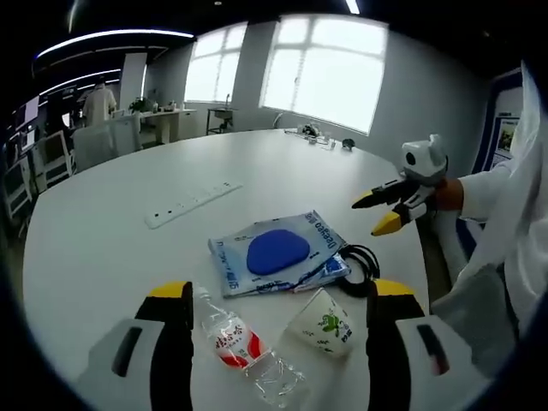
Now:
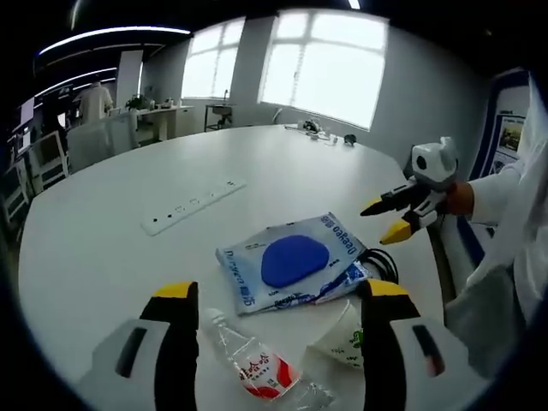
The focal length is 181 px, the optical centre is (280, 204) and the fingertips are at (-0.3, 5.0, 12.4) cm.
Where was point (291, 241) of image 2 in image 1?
[275, 235]
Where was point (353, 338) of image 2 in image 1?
[322, 321]
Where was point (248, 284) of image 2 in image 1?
[234, 271]
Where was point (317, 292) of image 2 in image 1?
[296, 280]
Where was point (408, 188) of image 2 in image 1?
[399, 183]
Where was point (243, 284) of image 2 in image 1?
[230, 270]
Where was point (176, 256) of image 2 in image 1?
[173, 246]
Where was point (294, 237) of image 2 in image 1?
[279, 231]
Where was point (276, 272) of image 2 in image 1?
[260, 261]
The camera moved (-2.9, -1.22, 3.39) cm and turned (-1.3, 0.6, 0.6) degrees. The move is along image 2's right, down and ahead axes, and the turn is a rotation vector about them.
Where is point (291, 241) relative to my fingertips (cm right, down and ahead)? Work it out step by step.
Match in image 1: (275, 235)
Lens distortion: small
Without the rotation = (275, 235) rotated by (1.3, -0.6, -0.6) degrees = (273, 231)
Parallax in x = 273 − 291 = -18 px
Pixels from centre = 273 − 280 = -7 px
Depth = (focal length × move right − pixels from centre × move ahead) / parallax = (181 × (-2.9) − (-7) × 3.39) / (-18) = (-524.9 − (-23.73)) / (-18) = -501.17 / (-18) = 27.8 cm
Right of the camera ≈ 1.7 cm
Down from the camera ≈ 5.9 cm
Offset = (right, down, depth) − fingertips = (1.7, 5.9, 27.8) − (-0.3, 5.0, 12.4) = (2.0, 0.9, 15.4) cm
Between the fingers? no
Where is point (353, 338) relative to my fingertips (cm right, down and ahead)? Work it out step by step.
Match in image 1: (322, 321)
Lens distortion: too large to triangulate
Depth ≈ 13.7 cm
Right of the camera ≈ 7.5 cm
Down from the camera ≈ 13.9 cm
Offset = (right, down, depth) − fingertips = (7.5, 13.9, 13.7) − (-0.3, 5.0, 12.4) = (7.8, 8.9, 1.3) cm
Between the fingers? no
